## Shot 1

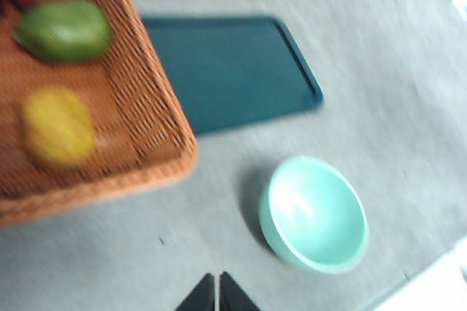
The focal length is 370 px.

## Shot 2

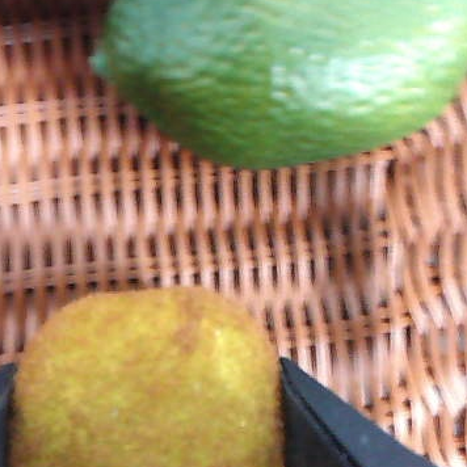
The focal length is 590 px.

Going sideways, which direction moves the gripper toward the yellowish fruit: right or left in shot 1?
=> left
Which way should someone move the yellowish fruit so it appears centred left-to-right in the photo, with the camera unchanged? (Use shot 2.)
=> right
